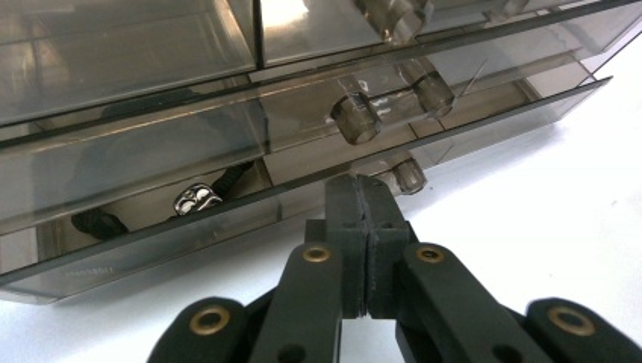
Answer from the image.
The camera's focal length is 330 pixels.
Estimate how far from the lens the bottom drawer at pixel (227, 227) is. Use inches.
About 3.9 inches
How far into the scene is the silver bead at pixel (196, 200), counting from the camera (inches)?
About 4.1 inches
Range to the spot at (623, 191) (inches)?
About 6.1 inches
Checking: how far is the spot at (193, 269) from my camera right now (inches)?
About 4.6 inches
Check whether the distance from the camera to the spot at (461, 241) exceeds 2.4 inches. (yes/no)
Yes
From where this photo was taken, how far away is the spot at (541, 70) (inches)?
About 4.7 inches
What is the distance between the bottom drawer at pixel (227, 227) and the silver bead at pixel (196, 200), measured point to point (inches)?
About 0.6 inches
